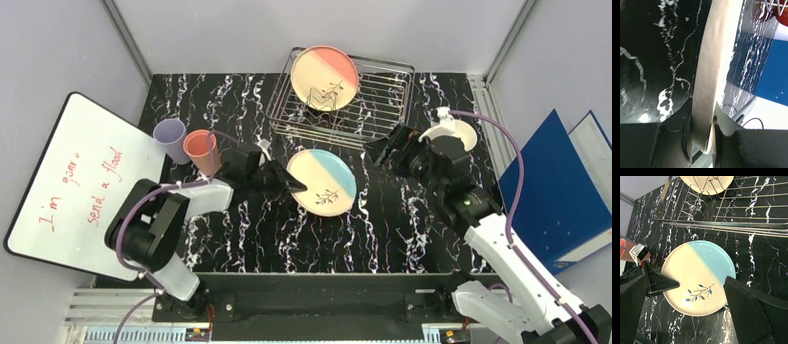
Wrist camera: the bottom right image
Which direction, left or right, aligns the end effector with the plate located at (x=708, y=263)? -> Right!
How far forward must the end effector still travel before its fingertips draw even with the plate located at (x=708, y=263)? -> Something like 0.157 m.
